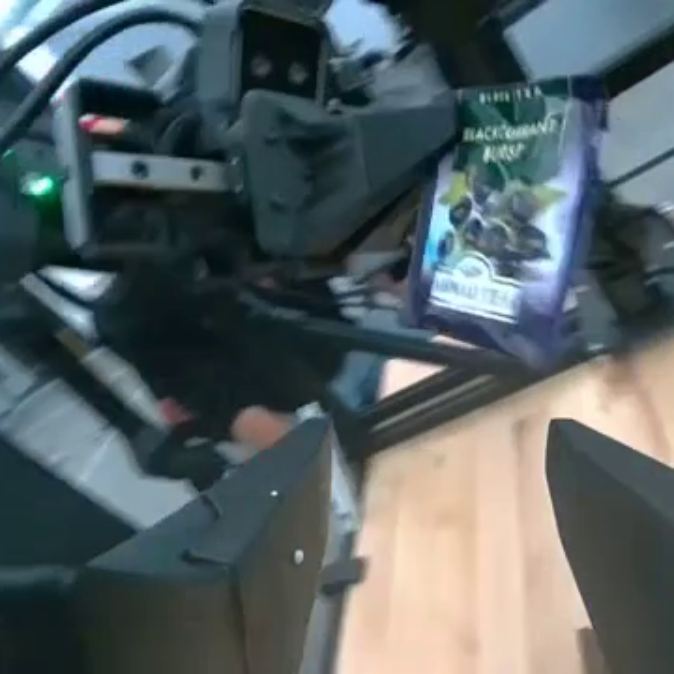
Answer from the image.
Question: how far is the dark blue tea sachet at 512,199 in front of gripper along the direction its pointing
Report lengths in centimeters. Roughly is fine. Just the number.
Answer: 8

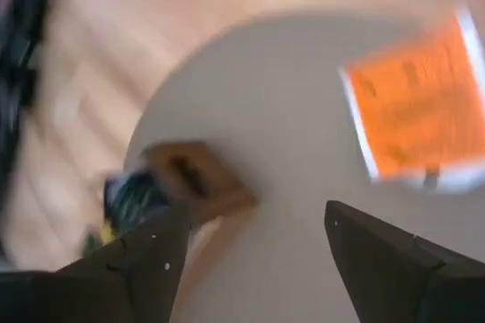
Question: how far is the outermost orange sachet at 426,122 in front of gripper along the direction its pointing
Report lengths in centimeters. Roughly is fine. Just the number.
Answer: 5

